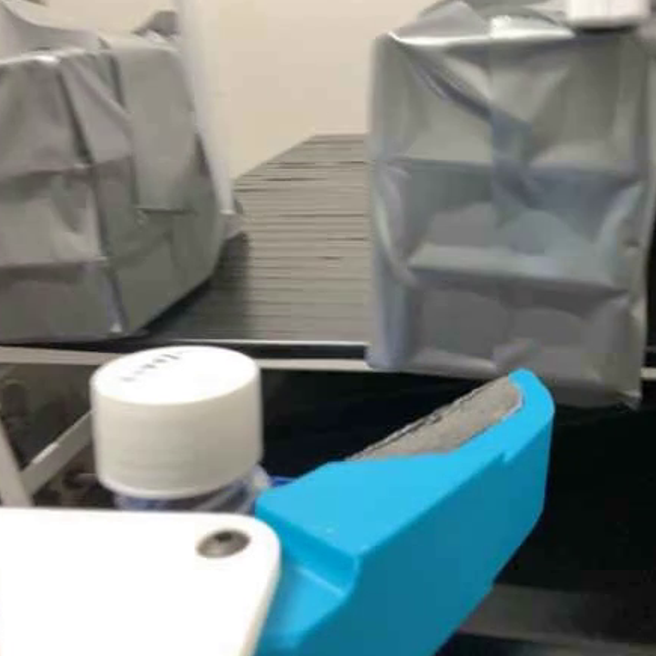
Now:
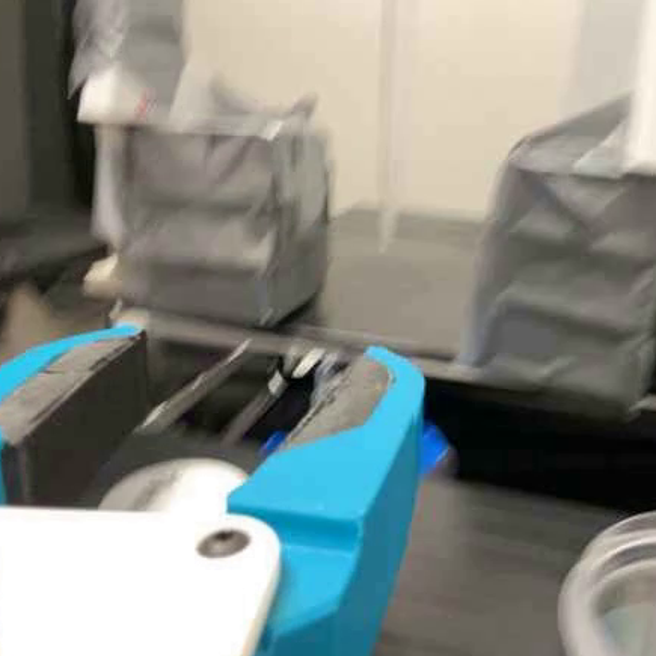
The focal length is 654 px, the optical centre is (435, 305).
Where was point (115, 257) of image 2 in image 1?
out of view
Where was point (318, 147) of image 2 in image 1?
[166, 65]
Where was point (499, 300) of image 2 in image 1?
[411, 269]
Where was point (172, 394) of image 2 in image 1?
[61, 419]
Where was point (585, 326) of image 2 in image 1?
[542, 289]
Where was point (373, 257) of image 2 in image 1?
[309, 205]
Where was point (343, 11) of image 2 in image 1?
out of view
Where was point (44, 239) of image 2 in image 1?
out of view
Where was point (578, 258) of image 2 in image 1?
[515, 189]
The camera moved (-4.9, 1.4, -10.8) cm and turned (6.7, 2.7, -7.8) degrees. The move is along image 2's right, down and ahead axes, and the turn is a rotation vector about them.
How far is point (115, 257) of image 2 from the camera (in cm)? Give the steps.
In image 1: out of view, so can't triangulate
Depth by eye ~ 38.6 cm
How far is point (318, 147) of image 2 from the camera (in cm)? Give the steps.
In image 1: (166, 65)
Lens distortion: small
Corrected for the turn = (166, 65) rotated by (-6.7, -2.7, 7.8) degrees = (170, 110)
Shift in x = 170 - 318 = -148 px
Pixels from centre = 170 - 435 = -265 px
Depth = (focal length * move right - pixels from centre * move ahead) / shift = (654 * (-4.9) - (-265) * (-10.8)) / (-148) = (-3204.6 - 2862) / (-148) = -6066.6 / (-148) = 41.0 cm
